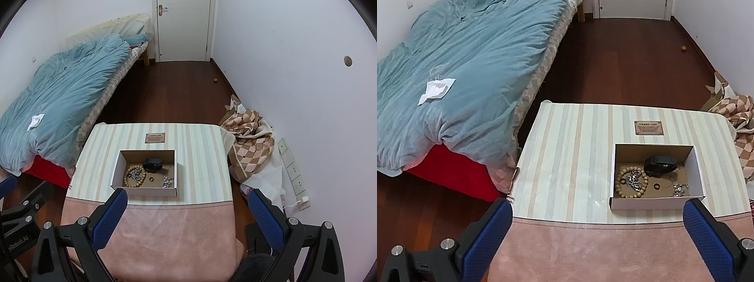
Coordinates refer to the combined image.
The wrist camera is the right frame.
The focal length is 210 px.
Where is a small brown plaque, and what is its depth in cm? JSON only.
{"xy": [648, 127], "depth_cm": 54.1}
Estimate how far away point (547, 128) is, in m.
0.554
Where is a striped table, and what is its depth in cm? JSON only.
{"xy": [567, 152], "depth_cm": 50.3}
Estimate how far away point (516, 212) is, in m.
0.409
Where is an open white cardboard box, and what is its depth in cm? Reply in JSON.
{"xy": [654, 203], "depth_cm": 37.0}
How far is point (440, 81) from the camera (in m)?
0.449
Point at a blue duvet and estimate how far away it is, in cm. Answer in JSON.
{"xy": [459, 72], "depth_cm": 48.2}
